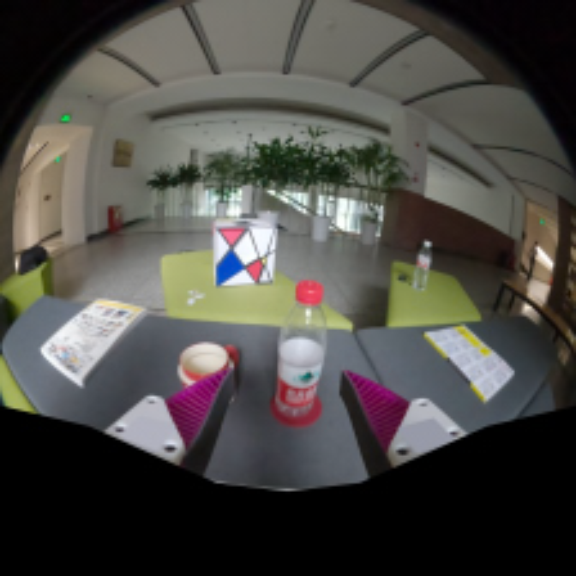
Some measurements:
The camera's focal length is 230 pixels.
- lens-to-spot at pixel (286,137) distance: 18.8 ft
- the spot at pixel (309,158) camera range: 10.5 ft
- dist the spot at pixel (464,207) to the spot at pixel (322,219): 21.0 ft
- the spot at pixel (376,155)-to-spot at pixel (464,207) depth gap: 8.6 ft
